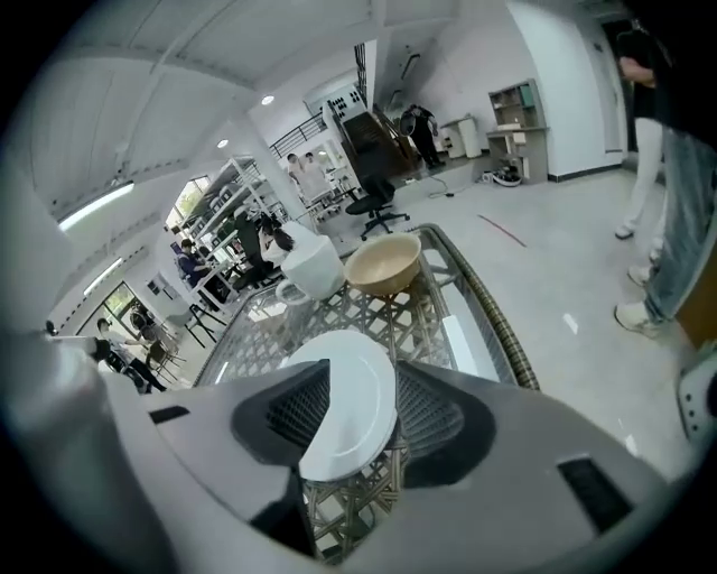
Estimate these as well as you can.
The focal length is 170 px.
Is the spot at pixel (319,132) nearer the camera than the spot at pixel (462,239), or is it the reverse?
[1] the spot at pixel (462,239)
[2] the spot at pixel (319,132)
1
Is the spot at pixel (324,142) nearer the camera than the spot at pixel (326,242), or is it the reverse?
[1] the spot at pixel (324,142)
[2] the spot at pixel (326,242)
2
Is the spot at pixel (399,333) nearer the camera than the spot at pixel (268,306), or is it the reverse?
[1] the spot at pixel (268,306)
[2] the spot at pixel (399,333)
2
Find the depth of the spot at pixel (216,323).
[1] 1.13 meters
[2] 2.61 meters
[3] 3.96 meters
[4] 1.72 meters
2
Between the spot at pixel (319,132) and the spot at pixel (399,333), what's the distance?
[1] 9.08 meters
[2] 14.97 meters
1
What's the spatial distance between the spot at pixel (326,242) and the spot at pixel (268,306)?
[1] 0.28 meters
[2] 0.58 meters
1
